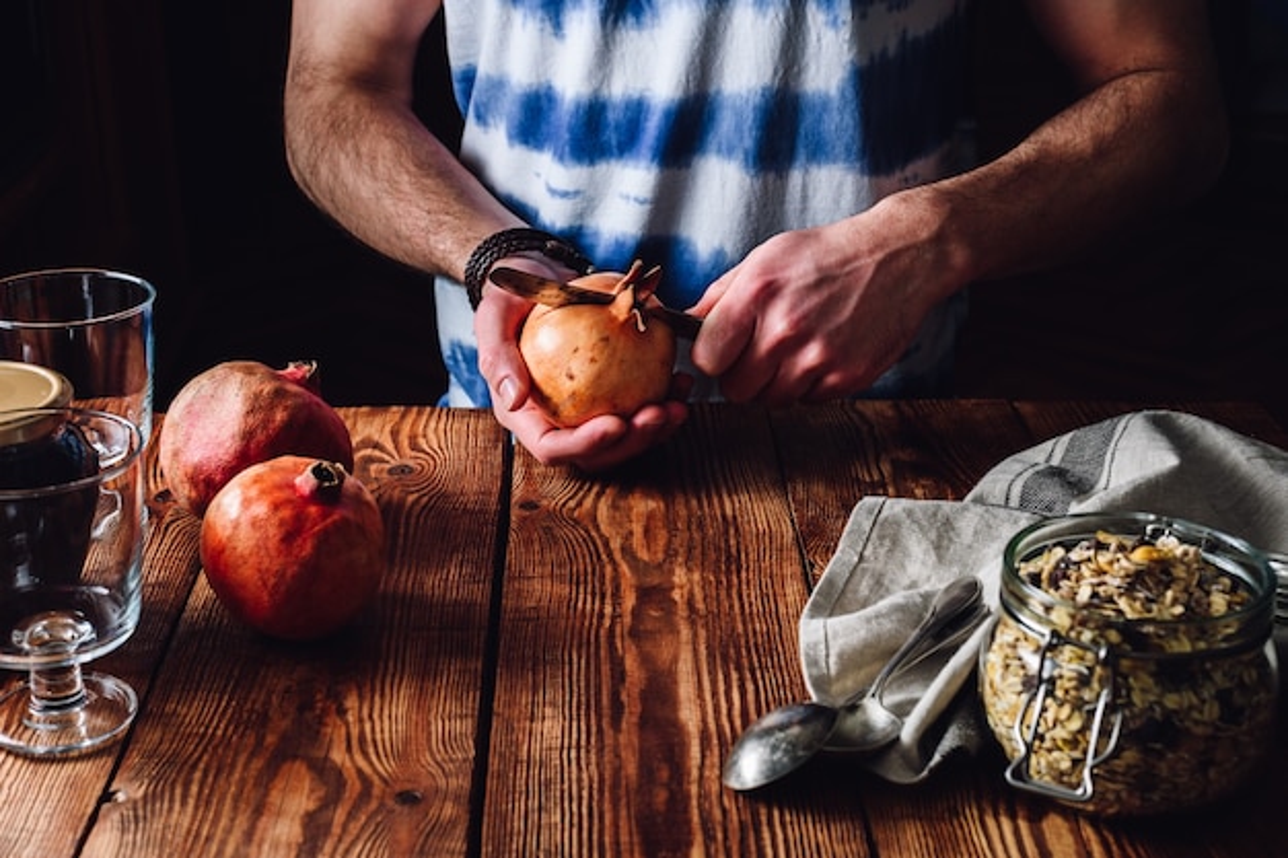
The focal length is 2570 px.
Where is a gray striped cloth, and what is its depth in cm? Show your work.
Position in the image: (978, 542)
Endpoints: (805, 673), (1241, 435)
Apparent span = √((1241 − 805)² + (673 − 435)²) = 497 px
Real span ≈ 23.5 cm
Depth = focal length × real span ÷ apparent span = 2570 × 23.5 ÷ 497 = 121.5 cm
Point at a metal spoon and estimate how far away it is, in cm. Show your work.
Position in the image: (821, 719)
Endpoints: (725, 784), (980, 589)
Apparent span = √((980 − 725)² + (784 − 589)²) = 321 px
Real span ≈ 13.2 cm
Depth = focal length × real span ÷ apparent span = 2570 × 13.2 ÷ 321 = 105.7 cm
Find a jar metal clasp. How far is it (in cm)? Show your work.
Position in the image: (1093, 729)
Endpoints: (1050, 797), (1081, 642)
Apparent span = √((1081 − 1050)² + (797 − 642)²) = 158 px
Real span ≈ 6.2 cm
Depth = focal length × real span ÷ apparent span = 2570 × 6.2 ÷ 158 = 100.8 cm
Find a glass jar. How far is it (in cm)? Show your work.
Position in the image: (1130, 663)
Endpoints: (1126, 515), (1136, 813)
Apparent span = √((1136 − 1126)² + (813 − 515)²) = 298 px
Real span ≈ 11.7 cm
Depth = focal length × real span ÷ apparent span = 2570 × 11.7 ÷ 298 = 100.9 cm
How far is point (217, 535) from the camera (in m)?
1.133
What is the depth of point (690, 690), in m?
1.112
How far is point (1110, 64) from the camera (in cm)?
161.6
